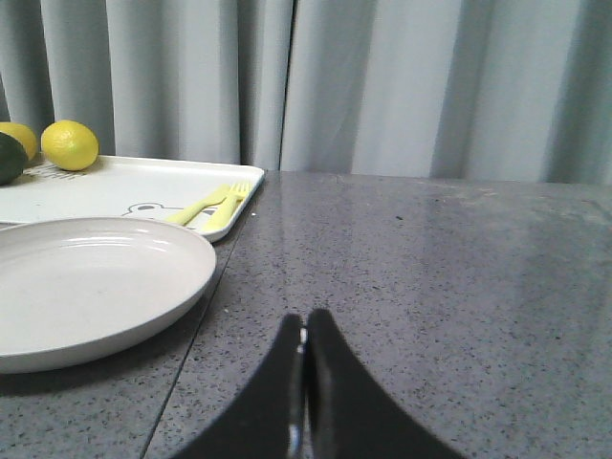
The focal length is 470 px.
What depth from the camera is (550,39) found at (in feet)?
2.160

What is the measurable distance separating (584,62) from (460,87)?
0.571 ft

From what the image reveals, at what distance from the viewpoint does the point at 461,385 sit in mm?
269

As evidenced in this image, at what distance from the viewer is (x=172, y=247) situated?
0.394m

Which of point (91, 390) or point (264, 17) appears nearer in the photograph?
point (91, 390)

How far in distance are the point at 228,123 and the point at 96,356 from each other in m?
0.503

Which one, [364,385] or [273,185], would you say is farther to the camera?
[273,185]

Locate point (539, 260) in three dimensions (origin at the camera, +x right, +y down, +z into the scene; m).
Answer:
(0.221, 0.039, 0.443)

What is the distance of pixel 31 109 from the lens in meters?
0.723

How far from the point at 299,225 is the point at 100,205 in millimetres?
223

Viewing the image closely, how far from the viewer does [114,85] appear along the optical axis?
27.18 inches

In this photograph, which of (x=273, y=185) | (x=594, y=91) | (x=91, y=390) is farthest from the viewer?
(x=594, y=91)

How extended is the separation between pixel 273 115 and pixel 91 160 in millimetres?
262

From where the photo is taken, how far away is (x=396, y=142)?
728 mm

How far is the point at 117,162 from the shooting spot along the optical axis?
68.0cm

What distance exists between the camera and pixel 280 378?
0.083m

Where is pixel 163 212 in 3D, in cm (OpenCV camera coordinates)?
(-15.1, -0.6, 51.1)

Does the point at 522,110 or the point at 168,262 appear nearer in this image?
the point at 168,262

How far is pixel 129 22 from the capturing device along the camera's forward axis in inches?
26.27

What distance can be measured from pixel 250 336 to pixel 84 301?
123 millimetres

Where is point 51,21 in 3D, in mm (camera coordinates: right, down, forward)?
(-357, -279, 673)

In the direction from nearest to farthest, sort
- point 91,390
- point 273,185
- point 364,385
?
1. point 364,385
2. point 91,390
3. point 273,185

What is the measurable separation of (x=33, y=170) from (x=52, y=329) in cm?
41.9
